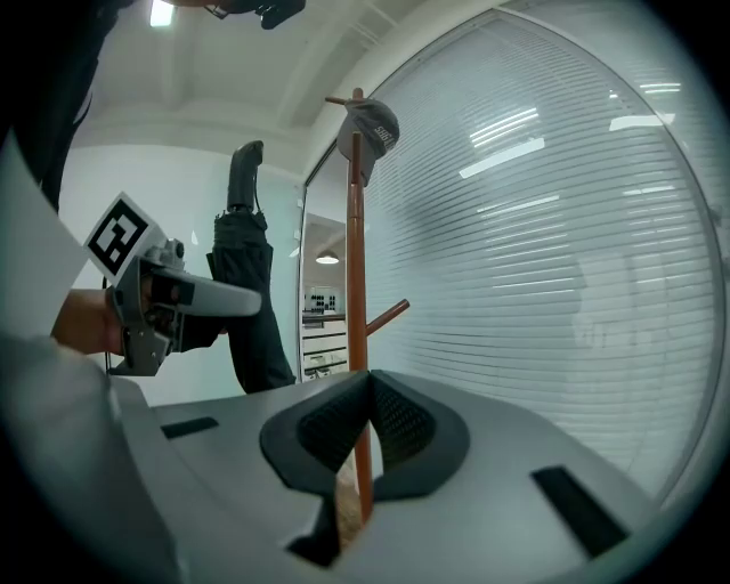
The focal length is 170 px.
The range from the camera to pixel (288, 142) is 170.3 cm.
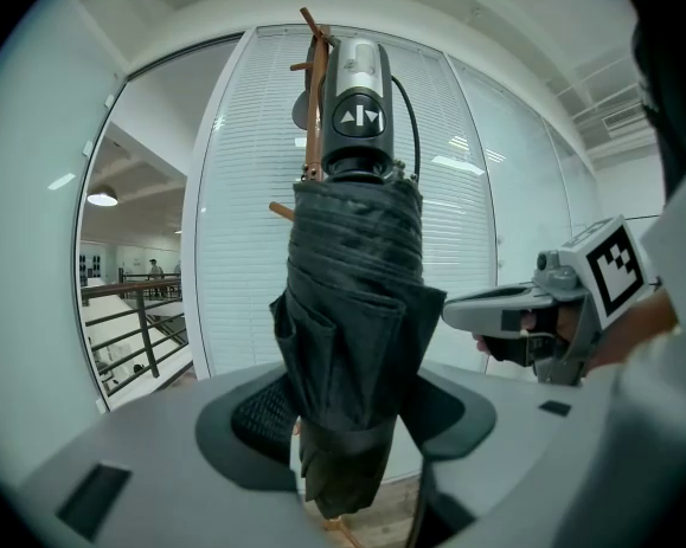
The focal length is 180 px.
The range from the camera to pixel (209, 198) is 46.7 cm.
